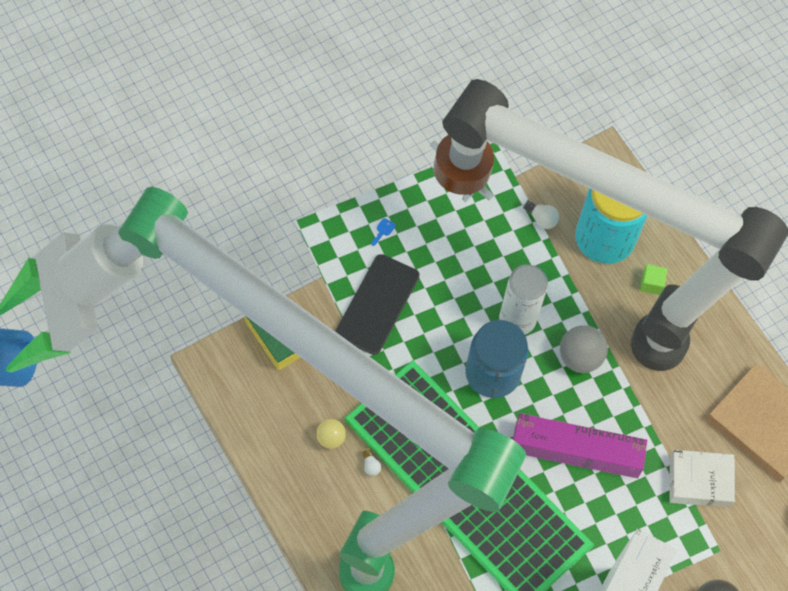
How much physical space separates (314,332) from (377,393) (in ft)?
0.344

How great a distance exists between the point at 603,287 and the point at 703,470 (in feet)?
1.014

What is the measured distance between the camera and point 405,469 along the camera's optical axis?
2254 mm

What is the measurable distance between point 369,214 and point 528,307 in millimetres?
304

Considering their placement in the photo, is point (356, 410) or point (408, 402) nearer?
point (408, 402)

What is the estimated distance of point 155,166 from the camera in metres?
3.179

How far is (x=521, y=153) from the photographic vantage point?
6.839 ft

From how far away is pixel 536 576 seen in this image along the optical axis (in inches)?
86.68

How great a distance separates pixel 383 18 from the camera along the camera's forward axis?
3336 millimetres

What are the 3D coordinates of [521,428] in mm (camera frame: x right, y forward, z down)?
(174, 2259, 181)

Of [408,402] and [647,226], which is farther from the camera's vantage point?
[647,226]

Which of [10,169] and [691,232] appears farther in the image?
[10,169]

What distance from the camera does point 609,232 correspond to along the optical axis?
231.4cm

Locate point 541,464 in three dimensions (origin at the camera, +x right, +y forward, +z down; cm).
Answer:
(20.3, 228.3, 23.2)

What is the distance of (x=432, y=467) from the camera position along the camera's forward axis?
2.256m

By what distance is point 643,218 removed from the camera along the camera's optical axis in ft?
7.544

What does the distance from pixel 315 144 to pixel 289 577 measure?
0.855m
